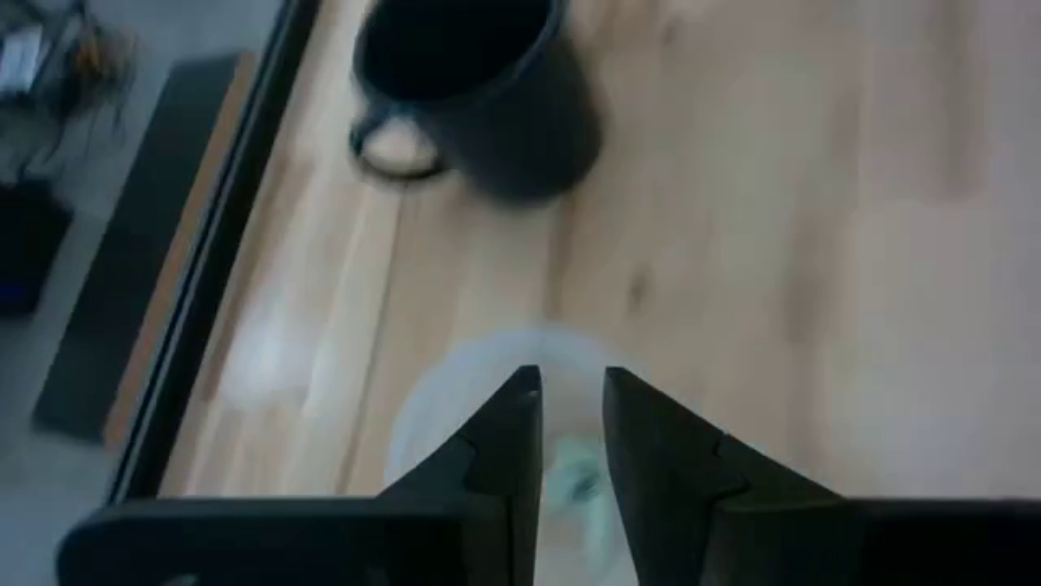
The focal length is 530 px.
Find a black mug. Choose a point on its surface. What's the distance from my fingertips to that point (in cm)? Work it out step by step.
Where the fingertips would meet: pixel (574, 390), depth ≈ 11.0 cm
Black mug: pixel (467, 67), depth ≈ 26.9 cm
Ahead = object depth − fingertip depth = 26.9 − 11.0 = 15.9 cm
Right of the fingertips ≈ -4.0 cm
Down from the fingertips ≈ -13.7 cm
Total distance = √(ahead² + right² + down²) = √(15.9² + (-4.0)² + (-13.7)²) = 21.4 cm
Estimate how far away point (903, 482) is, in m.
0.185
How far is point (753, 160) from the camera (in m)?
0.242
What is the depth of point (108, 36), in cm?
228.7
